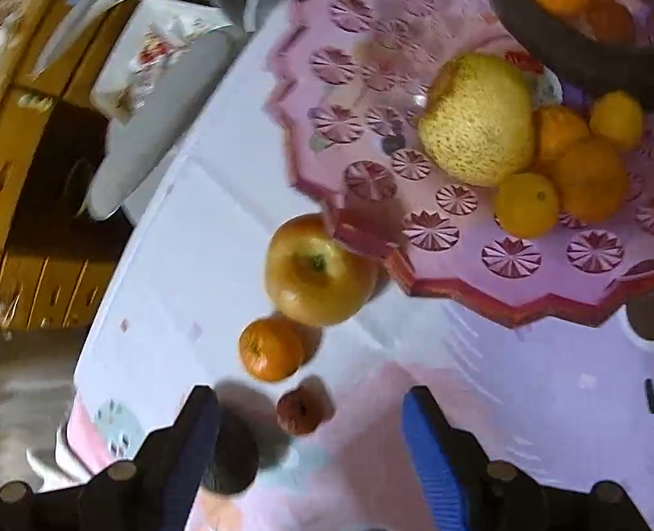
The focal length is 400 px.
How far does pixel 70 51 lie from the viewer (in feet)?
2.333

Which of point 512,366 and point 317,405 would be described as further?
point 317,405

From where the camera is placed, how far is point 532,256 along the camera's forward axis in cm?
16.7

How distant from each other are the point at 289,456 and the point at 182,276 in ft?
0.587

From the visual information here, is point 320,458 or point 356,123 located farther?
point 320,458

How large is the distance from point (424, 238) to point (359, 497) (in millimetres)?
187

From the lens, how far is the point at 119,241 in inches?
54.26

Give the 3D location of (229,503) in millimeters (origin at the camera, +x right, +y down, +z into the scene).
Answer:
(-86, 212, 299)

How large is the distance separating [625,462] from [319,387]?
21.5 centimetres

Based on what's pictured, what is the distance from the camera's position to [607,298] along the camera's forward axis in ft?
0.424

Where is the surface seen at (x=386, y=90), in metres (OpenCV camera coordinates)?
(0.039, -0.112, 0.235)

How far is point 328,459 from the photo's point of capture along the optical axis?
0.846 ft

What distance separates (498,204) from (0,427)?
1794mm

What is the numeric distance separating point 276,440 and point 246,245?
0.154 metres

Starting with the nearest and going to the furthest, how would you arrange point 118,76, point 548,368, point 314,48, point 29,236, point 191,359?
point 548,368 < point 314,48 < point 191,359 < point 118,76 < point 29,236

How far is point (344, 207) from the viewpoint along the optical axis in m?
0.194

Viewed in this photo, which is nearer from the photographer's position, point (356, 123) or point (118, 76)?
point (356, 123)

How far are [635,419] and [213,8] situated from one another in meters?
0.682

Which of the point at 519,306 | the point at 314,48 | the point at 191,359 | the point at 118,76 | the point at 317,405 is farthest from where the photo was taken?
the point at 118,76

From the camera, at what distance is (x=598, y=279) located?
139mm

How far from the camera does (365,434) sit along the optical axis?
24.7 centimetres

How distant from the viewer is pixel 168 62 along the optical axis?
2.075 ft

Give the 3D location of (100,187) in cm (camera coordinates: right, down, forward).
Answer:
(-24.1, -8.7, 36.8)
